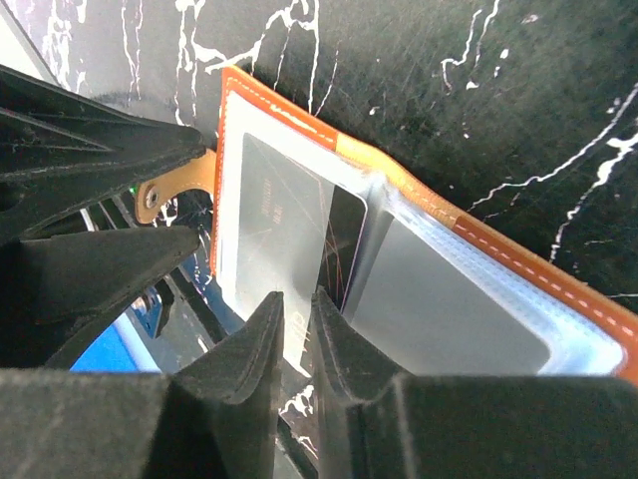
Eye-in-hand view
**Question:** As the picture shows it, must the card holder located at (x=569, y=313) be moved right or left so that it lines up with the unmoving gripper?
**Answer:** left

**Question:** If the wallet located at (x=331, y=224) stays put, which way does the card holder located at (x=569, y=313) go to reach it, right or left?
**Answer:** left

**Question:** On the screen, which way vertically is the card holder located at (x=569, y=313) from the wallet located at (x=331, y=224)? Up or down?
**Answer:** down

